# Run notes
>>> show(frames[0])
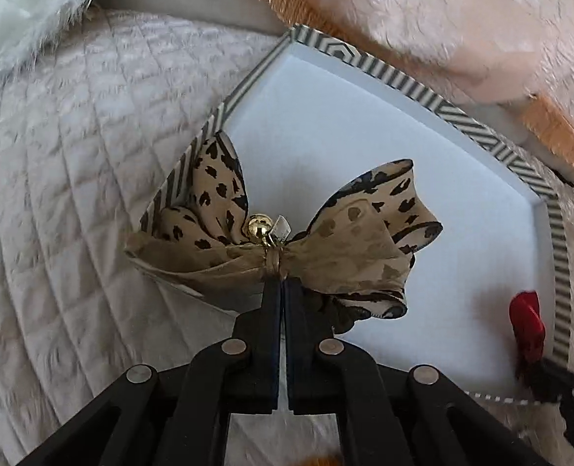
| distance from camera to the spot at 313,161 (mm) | 201 |
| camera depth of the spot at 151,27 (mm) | 245 |
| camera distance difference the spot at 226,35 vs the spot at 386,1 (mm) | 78 |
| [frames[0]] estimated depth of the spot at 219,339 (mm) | 148 |
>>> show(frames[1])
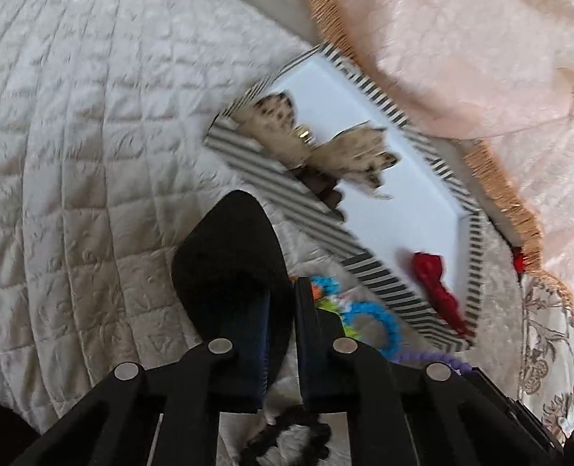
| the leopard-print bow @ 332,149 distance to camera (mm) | 208 |
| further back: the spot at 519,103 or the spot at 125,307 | spot at 519,103 |
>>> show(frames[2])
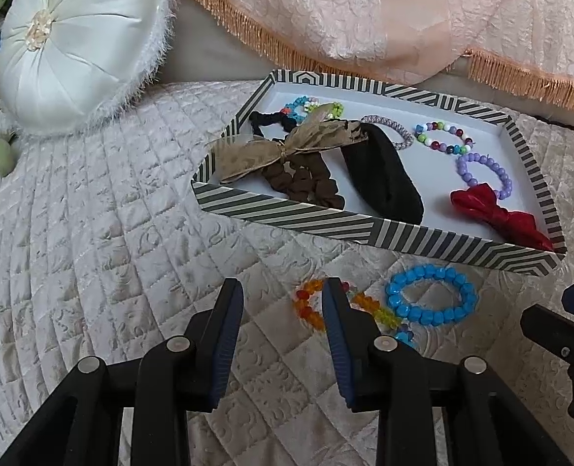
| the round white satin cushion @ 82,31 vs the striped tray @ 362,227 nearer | striped tray |
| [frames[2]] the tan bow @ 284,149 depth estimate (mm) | 236 |
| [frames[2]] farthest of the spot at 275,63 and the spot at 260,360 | spot at 275,63 |
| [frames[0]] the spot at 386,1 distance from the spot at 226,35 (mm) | 168 |
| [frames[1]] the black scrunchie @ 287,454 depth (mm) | 161 |
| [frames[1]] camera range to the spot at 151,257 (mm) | 168 |
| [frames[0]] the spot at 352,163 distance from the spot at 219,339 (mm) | 146 |
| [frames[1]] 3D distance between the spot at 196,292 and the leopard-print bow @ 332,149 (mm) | 135 |
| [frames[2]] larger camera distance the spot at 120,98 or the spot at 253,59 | spot at 253,59 |
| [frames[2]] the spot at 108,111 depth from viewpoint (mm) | 354 |
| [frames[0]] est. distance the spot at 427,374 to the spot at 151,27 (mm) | 359 |
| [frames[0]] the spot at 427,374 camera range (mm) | 67 |
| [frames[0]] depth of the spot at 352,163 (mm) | 209 |
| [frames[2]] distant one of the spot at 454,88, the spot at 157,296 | spot at 454,88 |
